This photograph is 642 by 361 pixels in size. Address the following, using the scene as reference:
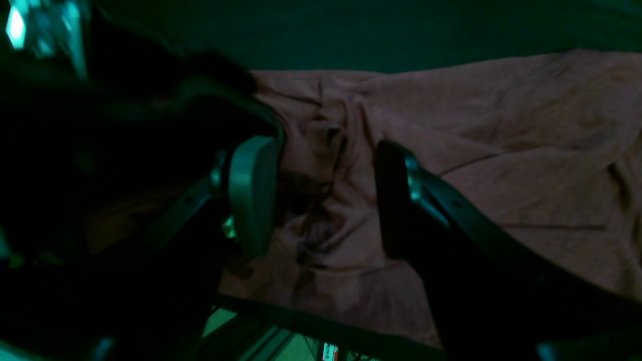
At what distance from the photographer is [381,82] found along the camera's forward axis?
0.706 feet

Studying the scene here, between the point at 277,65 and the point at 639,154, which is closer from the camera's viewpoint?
the point at 639,154

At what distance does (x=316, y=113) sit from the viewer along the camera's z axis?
22.6 cm

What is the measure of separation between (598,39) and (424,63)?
0.108 metres

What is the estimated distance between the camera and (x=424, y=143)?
0.201m

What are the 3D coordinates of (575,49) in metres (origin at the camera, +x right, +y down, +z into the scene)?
(0.168, -0.087, 0.179)

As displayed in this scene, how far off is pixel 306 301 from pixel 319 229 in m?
0.059

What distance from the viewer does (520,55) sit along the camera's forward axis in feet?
0.624

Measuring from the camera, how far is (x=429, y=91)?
205mm

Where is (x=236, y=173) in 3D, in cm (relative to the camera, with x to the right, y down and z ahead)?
(-2.5, -0.2, 8.0)

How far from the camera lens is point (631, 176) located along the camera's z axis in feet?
0.543

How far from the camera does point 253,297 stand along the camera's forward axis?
230mm

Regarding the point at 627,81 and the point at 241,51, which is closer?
the point at 627,81

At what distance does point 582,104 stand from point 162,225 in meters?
0.239

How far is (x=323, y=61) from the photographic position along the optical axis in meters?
0.234

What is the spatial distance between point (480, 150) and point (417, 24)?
0.108 m

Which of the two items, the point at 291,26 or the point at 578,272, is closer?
the point at 578,272

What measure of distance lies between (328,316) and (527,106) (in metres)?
0.208

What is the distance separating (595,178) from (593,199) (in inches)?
0.54

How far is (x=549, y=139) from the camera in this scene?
179mm

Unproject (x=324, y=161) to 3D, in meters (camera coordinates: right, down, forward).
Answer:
(0.002, -0.015, 0.219)
